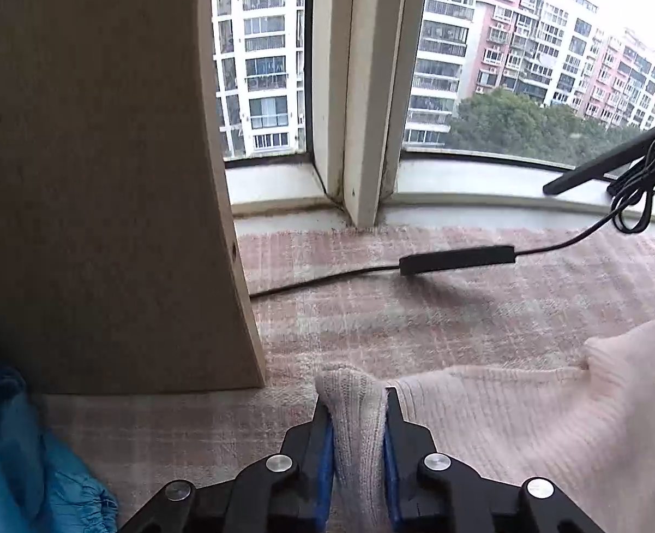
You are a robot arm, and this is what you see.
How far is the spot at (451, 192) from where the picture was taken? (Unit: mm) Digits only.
236
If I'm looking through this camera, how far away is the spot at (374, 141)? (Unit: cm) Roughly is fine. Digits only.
18
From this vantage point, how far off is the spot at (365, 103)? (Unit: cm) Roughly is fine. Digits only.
17
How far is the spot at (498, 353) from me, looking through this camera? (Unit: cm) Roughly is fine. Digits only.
16
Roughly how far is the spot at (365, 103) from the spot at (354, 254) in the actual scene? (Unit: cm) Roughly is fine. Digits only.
9
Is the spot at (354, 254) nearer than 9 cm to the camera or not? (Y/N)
N
